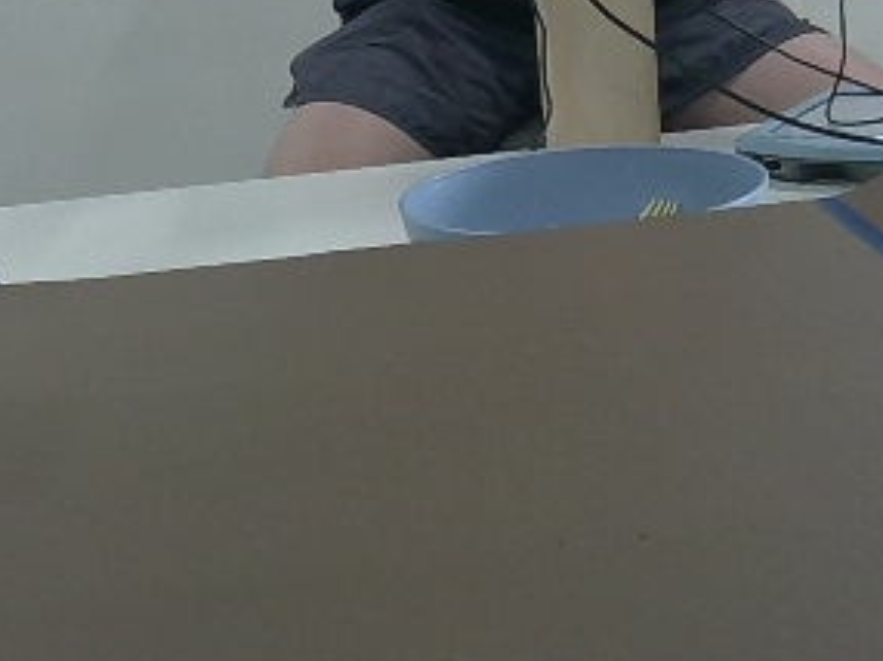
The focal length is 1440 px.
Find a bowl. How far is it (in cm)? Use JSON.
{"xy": [563, 183], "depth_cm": 84.6}
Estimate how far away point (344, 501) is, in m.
0.413
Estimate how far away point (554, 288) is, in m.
0.584
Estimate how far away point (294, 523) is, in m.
0.401
